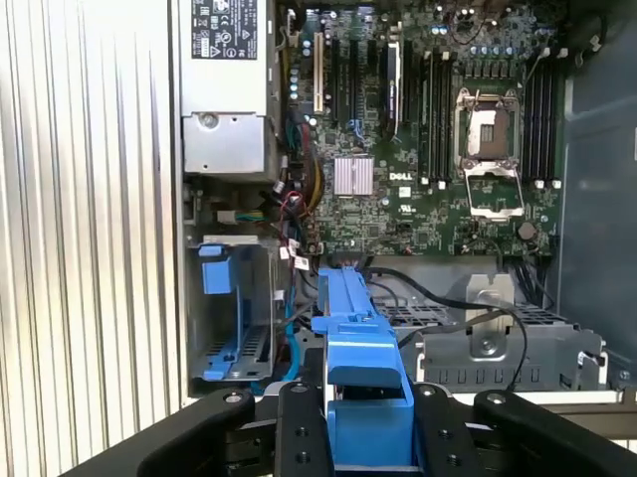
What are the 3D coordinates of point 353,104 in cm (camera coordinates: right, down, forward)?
(4.1, -16.0, 45.2)

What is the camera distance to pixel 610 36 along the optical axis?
39.7 centimetres

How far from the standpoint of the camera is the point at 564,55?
0.448 m

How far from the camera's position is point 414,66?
0.454m

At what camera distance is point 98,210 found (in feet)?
1.626

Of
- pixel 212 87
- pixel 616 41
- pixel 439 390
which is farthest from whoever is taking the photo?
pixel 616 41

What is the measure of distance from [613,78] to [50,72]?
63.1cm

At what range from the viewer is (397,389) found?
0.107 metres

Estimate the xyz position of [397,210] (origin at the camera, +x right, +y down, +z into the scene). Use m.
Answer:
(0.095, -0.041, 0.473)

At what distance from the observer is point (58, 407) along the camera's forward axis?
1.668 feet

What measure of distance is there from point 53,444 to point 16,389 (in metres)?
0.087

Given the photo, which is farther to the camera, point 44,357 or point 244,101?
point 44,357

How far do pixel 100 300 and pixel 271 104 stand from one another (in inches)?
13.74

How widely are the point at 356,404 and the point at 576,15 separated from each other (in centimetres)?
53.5

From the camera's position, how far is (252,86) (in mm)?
310

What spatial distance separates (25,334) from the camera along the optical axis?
0.505 metres

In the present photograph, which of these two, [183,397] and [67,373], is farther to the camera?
[67,373]
